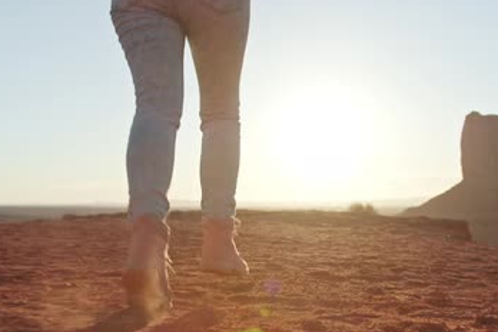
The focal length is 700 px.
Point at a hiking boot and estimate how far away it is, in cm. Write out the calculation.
Location: (148, 268)
Endpoints: (148, 218), (149, 318)
Span in the image = √((149 − 148)² + (318 − 218)²) = 100 px
Real span ≈ 26.0 cm
Depth = focal length × real span / span in the image = 700 × 26.0 / 100 = 182.0 cm
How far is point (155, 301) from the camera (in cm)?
183.7
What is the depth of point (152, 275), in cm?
181.0
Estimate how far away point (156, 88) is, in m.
1.922
